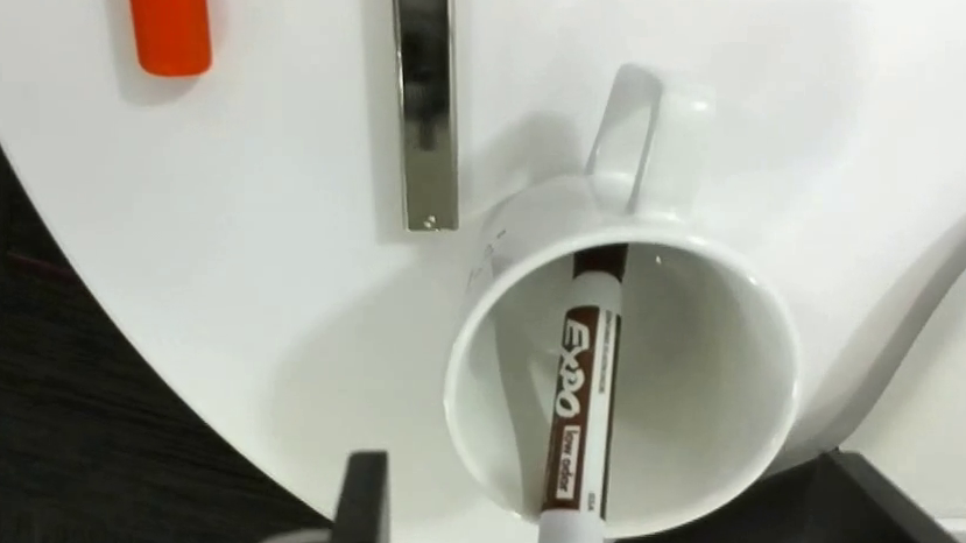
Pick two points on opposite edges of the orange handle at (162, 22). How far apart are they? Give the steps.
Real size: about 2.2 cm
Opposite edges: (132, 26), (209, 18)
Size in the image = sqrt((209 - 132)^2 + (26 - 18)^2) = 77 px
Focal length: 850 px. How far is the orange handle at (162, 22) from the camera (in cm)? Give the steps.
Depth = focal length * real size / size in the image = 850 * 2.2 / 77 = 24.3 cm
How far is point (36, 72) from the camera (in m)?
0.27
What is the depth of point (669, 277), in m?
0.28
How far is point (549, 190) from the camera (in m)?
0.26
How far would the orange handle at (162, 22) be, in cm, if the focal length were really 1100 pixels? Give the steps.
Depth = focal length * real size / size in the image = 1100 * 2.2 / 77 = 31.4 cm
